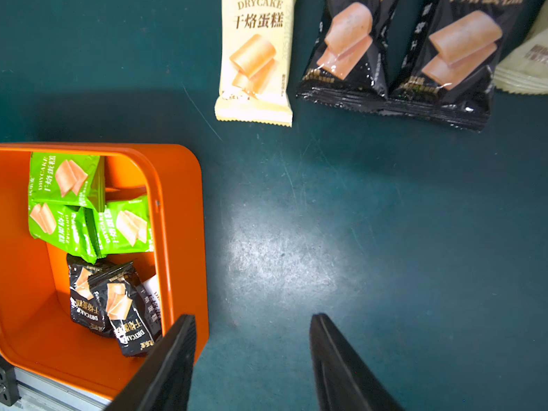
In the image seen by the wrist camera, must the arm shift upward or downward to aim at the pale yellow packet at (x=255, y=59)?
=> Nudge it up.
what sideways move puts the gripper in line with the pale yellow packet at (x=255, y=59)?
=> My estimate is 0.007 metres right.
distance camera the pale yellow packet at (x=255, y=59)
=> Roughly 0.150 metres from the viewpoint.
